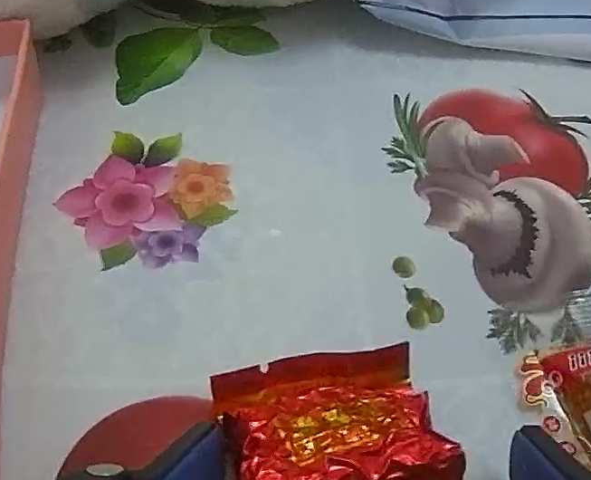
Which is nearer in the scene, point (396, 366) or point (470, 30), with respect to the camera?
point (396, 366)

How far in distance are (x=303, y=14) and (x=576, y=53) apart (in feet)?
0.405

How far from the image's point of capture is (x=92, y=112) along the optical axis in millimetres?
243

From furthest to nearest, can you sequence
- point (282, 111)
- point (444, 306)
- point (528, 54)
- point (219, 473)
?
point (528, 54)
point (282, 111)
point (444, 306)
point (219, 473)

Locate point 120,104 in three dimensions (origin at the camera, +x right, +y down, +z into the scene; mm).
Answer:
(-66, -51, 246)

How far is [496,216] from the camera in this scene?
0.732 ft

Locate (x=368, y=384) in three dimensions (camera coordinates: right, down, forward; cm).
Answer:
(1.7, 3.5, 16.0)

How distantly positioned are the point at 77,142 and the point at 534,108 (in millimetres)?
177

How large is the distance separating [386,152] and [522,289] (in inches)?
2.74

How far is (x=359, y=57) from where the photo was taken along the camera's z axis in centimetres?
27.1

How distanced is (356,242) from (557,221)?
7.3 centimetres

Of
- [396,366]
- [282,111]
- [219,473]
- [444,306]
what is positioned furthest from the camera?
[282,111]

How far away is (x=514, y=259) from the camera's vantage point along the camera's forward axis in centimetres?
21.2

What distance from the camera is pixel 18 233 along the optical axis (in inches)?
8.04

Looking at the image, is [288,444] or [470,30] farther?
[470,30]

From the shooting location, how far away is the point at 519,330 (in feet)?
0.644

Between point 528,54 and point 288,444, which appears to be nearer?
point 288,444

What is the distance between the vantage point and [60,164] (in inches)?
8.89

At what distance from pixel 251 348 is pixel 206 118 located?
0.315ft

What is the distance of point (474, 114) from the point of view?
10.02 inches

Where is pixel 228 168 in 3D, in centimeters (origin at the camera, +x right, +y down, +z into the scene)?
(-2.3, -2.4, 22.9)

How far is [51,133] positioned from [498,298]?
16.6 centimetres

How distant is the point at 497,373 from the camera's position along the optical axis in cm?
18.6
